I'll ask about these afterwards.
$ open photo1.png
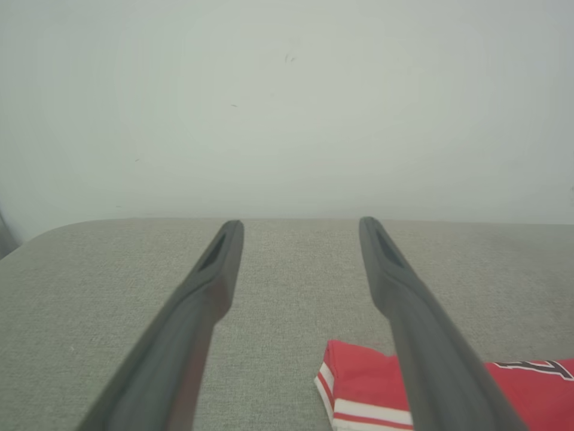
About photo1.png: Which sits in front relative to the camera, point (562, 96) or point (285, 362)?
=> point (285, 362)
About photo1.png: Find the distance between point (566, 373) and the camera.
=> approximately 236 mm
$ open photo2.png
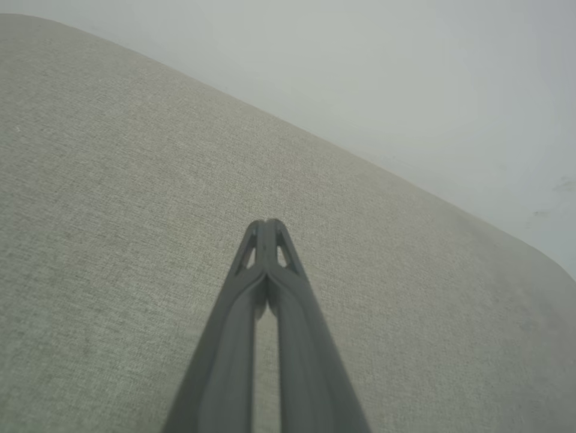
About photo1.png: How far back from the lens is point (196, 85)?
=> approximately 591 mm
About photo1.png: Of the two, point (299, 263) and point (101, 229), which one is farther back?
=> point (101, 229)
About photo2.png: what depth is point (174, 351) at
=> approximately 167 mm
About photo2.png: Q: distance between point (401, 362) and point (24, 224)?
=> approximately 279 mm
